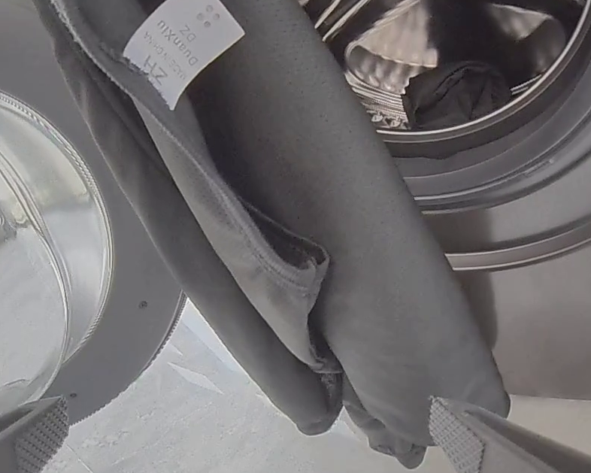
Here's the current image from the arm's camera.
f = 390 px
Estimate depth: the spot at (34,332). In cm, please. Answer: About 31.6 cm
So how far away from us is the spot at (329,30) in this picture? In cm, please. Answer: About 52.5 cm
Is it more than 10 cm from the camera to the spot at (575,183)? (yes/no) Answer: Yes
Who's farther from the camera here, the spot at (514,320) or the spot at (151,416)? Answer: The spot at (151,416)
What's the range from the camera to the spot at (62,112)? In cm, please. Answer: About 26.9 cm
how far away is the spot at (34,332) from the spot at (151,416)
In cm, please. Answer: About 43.0 cm
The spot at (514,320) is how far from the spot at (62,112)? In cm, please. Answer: About 43.3 cm
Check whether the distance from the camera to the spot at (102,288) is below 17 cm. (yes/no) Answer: No
